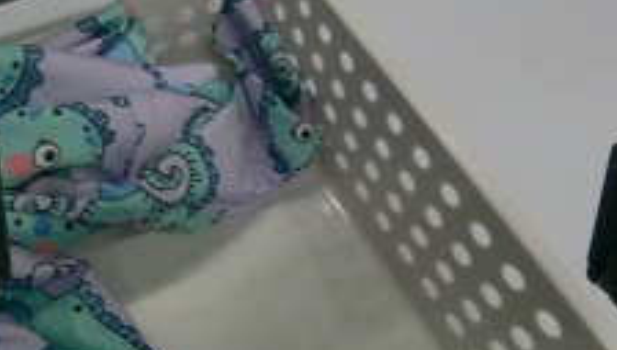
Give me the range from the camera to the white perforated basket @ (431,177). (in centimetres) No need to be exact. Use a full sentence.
The camera is separated from the white perforated basket @ (431,177) by 20 cm.

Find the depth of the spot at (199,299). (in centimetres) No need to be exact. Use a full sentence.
Relative to the camera, the spot at (199,299) sits at a depth of 24 cm.

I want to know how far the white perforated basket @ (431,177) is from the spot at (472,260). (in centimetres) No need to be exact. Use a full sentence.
The distance separating the white perforated basket @ (431,177) and the spot at (472,260) is roughly 3 cm.

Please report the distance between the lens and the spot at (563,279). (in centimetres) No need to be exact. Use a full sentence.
The distance between the camera and the spot at (563,279) comes out to 17 cm.

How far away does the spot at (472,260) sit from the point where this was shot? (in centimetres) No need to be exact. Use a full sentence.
The camera is separated from the spot at (472,260) by 20 cm.

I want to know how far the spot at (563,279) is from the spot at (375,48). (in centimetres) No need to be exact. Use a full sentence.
The Euclidean distance from the spot at (563,279) to the spot at (375,48) measures 9 cm.

